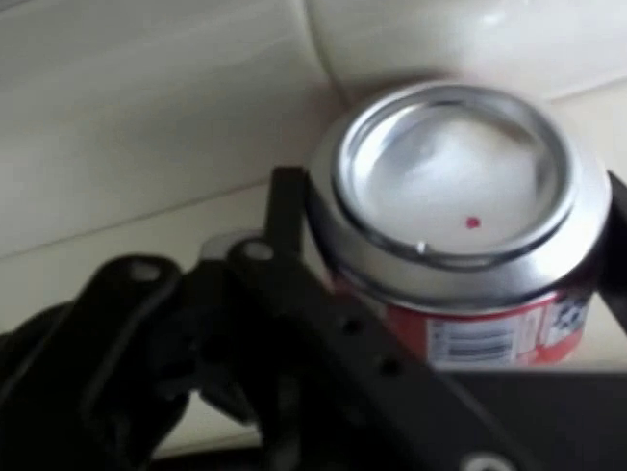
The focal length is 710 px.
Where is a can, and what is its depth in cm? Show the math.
Position in the image: (461, 196)
Edges: (307, 197), (598, 253)
Size in pixels = √((598 − 307)² + (253 − 197)²) = 296 px
Actual size ≈ 5.9 cm
Distance = focal length × actual size / size in pixels = 710 × 5.9 / 296 = 14.2 cm
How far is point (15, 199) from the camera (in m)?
0.20
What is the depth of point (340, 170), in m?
0.15
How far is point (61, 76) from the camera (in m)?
0.18
